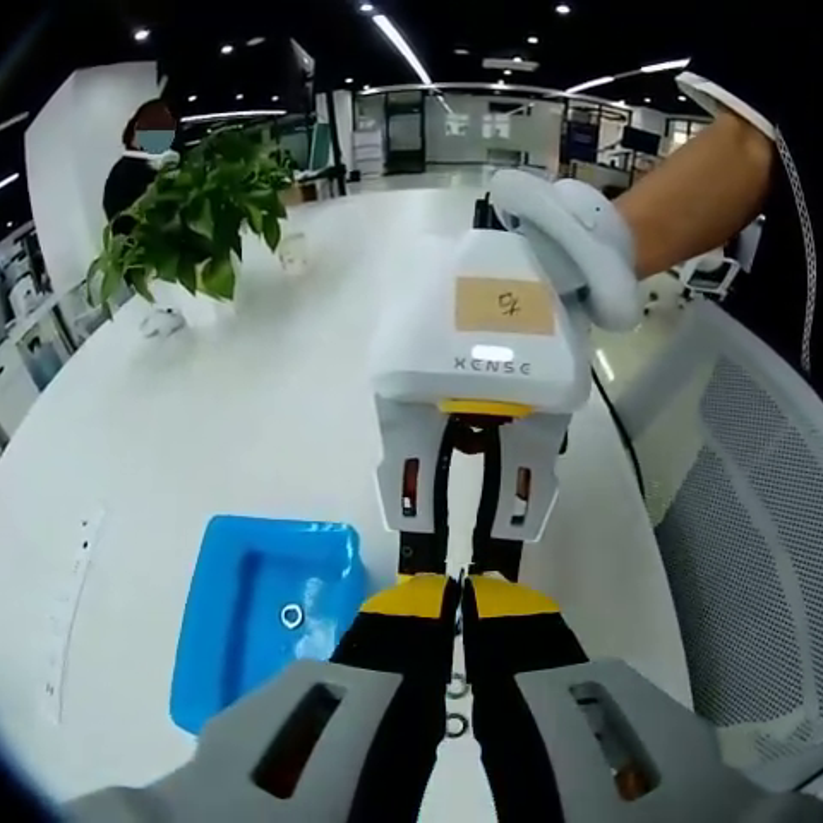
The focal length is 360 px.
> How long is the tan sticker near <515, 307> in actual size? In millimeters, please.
25 mm
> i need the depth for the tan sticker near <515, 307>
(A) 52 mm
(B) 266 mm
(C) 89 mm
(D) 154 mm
C
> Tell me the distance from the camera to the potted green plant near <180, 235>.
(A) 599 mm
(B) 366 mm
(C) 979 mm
B
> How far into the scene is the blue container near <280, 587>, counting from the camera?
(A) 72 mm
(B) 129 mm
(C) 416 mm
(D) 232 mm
D
